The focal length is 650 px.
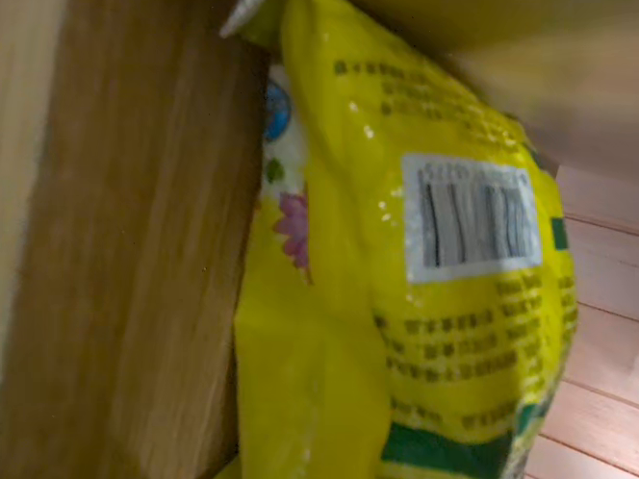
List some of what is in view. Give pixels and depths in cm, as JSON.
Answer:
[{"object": "yellow-and-green fertilizer bag", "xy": [393, 344], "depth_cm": 8.6}]

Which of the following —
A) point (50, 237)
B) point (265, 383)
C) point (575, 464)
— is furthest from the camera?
point (575, 464)

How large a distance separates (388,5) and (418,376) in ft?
0.155

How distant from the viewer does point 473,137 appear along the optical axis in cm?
10.1

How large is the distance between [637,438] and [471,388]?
50.3cm

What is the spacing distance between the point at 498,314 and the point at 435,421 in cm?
1.8

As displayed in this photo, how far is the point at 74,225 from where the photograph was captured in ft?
0.253

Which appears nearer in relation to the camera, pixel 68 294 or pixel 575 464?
pixel 68 294

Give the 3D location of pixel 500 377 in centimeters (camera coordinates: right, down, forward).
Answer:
(2.6, 1.9, 9.2)

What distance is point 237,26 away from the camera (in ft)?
0.285

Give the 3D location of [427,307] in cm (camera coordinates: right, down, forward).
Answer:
(1.4, 0.8, 8.5)

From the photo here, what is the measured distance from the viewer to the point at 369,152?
0.084 meters

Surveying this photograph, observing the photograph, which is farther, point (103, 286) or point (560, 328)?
point (560, 328)

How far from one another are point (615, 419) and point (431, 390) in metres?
0.502

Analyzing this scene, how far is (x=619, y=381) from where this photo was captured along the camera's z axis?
0.504 meters

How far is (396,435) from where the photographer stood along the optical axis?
88 millimetres

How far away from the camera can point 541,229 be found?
0.373 feet

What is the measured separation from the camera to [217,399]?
4.26 inches
